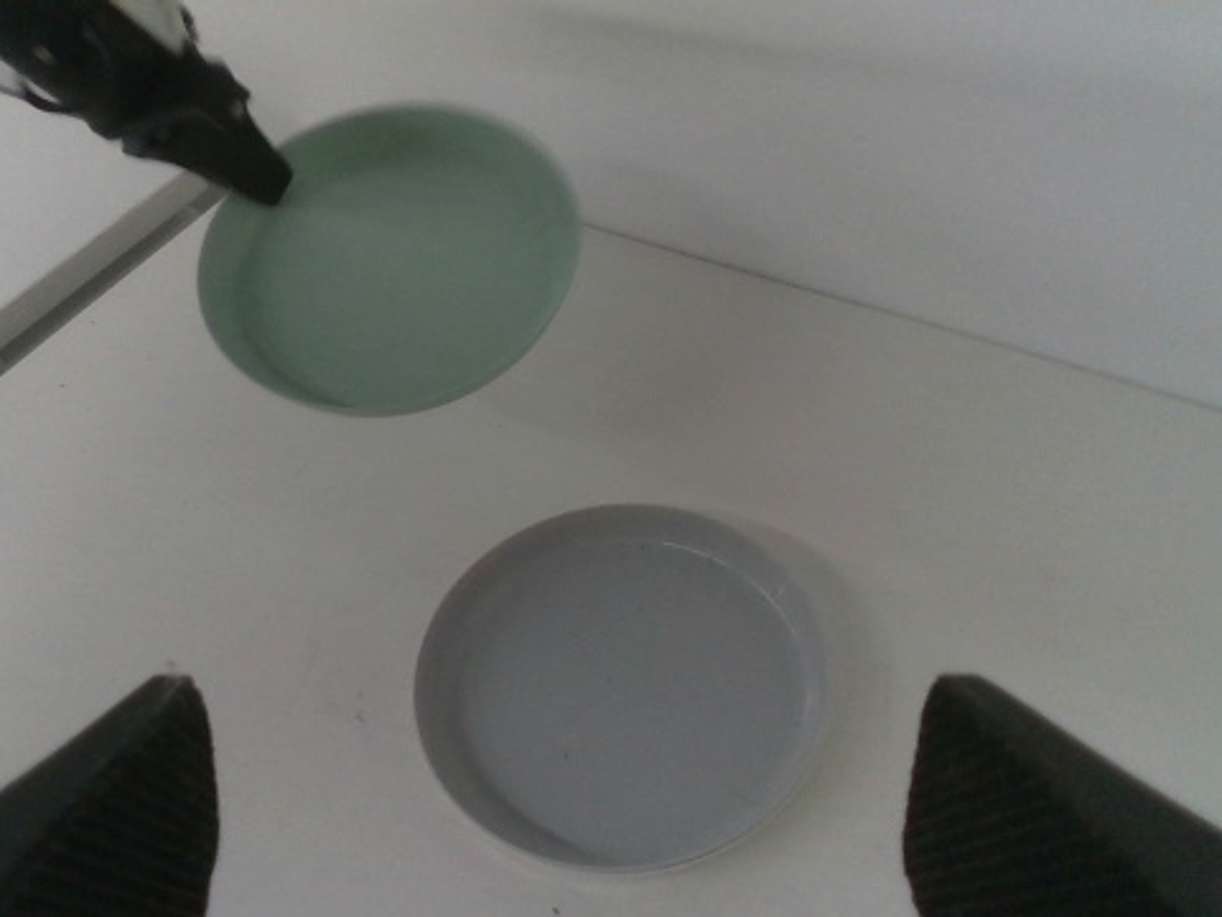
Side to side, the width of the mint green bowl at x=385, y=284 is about 16.9 cm.
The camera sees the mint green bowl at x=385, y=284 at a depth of 53.8 cm.
